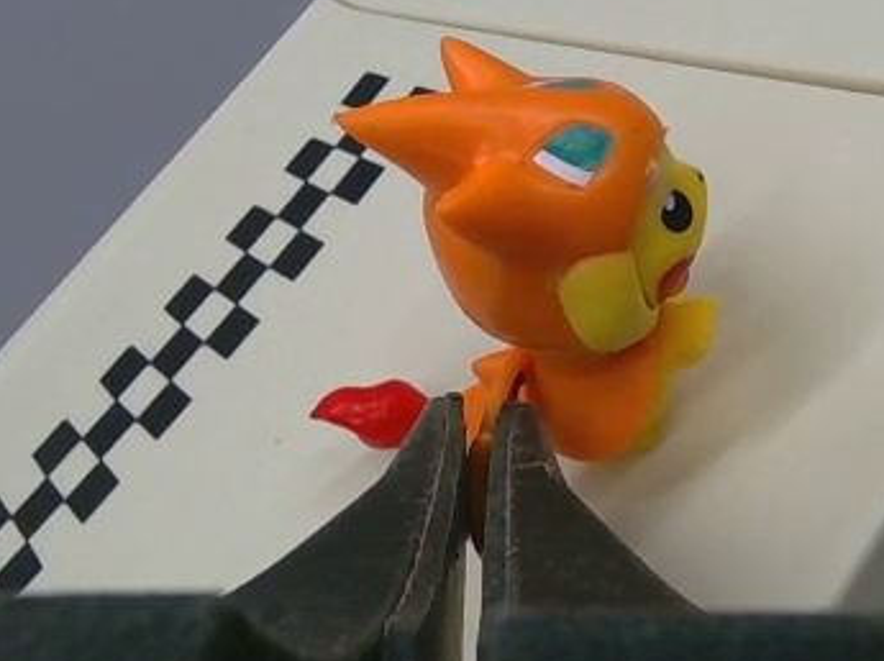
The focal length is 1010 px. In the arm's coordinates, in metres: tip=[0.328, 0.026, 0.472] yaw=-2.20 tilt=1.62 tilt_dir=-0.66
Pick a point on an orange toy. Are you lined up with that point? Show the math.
Orange toy: pixel (562, 275)
Where the gripper would land if it went straight down: (562, 500)
Offset right in the image: about 0.022 m
Offset up in the image: about 0.007 m
Image right, in the arm's axes = (cos(yaw), sin(yaw)) = (cos(-2.20), sin(-2.20)) = (-0.589, -0.808)
Image up, in the arm's axes = (-sin(yaw), cos(yaw)) = (0.808, -0.589)
Move = offset right * image right + offset up * image up = 0.022 * (-0.589, -0.808) + 0.007 * (0.808, -0.589) = (-0.007, -0.022) m
Goal = tip + move = (0.328, 0.026) + (-0.007, -0.022) = (0.321, 0.004) m
Length of the move = sqrt((-0.007)^2 + (-0.022)^2) = 0.023 m
Lined up (within 0.02 m)? 0.023 >= 0.02, so no
